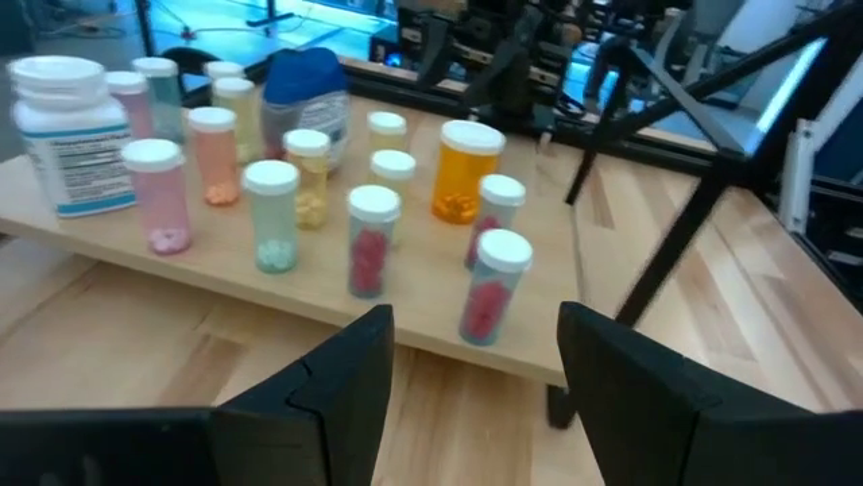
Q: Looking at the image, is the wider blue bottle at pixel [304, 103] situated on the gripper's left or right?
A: Left
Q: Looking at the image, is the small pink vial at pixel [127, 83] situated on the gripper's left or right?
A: Left
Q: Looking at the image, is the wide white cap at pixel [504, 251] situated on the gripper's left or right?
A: Right
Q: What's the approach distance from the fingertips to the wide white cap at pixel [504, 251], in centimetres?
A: Roughly 9.6 cm
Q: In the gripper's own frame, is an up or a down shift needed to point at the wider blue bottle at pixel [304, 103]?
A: Up
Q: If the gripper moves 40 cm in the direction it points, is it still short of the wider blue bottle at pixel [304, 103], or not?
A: No
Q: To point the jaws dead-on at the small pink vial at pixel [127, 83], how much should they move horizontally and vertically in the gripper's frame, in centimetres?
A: Left by 21.9 cm, up by 6.0 cm
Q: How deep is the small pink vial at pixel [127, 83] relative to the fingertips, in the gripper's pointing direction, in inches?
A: Roughly 8.4 in
